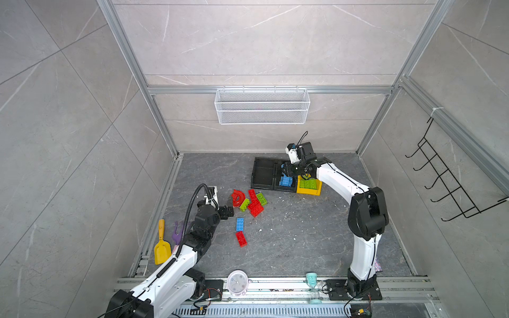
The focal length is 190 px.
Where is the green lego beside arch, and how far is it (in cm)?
(245, 203), 97.0 cm
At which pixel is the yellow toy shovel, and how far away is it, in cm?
(163, 247), 83.6 cm
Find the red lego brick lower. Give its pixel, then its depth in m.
(241, 239), 0.868 m
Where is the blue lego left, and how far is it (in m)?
(240, 221), 0.916 m
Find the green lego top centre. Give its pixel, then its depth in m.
(263, 201), 0.990 m
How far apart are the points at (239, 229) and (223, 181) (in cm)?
30.8
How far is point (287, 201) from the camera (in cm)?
100.8
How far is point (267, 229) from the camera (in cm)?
91.3
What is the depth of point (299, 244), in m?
0.867
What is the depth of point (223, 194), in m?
1.036
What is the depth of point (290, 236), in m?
0.892
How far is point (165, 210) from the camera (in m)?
0.977
